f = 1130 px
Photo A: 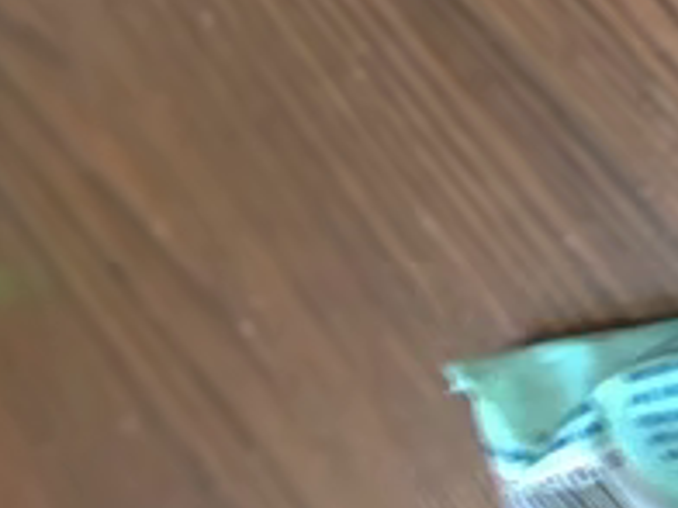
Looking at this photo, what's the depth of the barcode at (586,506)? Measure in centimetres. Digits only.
15.1
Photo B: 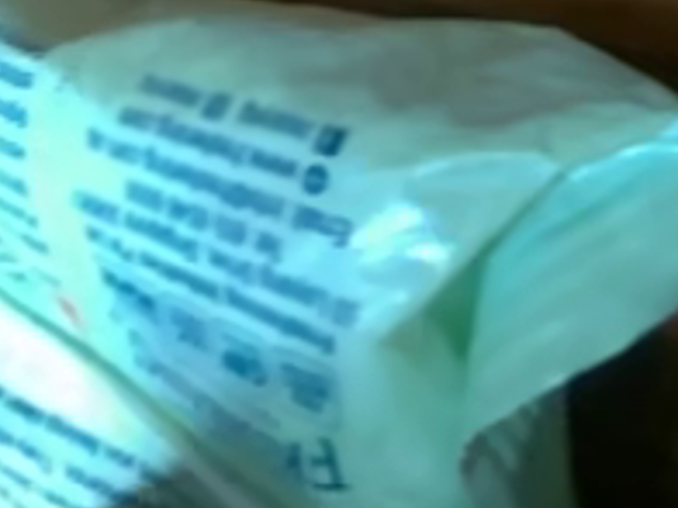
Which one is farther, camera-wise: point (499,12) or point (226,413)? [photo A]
point (226,413)
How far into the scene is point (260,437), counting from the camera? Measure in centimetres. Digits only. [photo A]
22.2
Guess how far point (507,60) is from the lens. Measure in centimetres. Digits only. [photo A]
15.2
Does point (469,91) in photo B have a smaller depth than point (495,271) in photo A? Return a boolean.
True
